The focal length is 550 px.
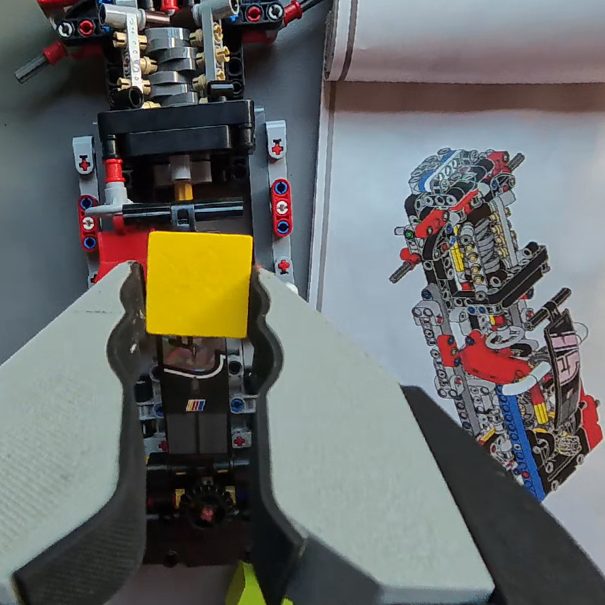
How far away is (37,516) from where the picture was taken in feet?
0.210

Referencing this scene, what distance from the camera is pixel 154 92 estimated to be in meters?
0.205

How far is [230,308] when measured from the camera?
0.424 ft

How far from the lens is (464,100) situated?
0.256m

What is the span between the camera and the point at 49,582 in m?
0.058

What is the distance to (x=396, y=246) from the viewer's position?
0.256 m

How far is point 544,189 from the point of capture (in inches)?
10.40

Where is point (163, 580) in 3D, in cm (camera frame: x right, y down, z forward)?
(-7.1, 14.0, 25.8)

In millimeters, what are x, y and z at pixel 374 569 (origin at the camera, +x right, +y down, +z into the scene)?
(8, 32, 67)

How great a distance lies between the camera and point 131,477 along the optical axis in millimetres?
73

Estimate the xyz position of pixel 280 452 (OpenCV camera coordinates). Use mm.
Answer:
(-4, 23, 81)

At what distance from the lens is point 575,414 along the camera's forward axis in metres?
0.281
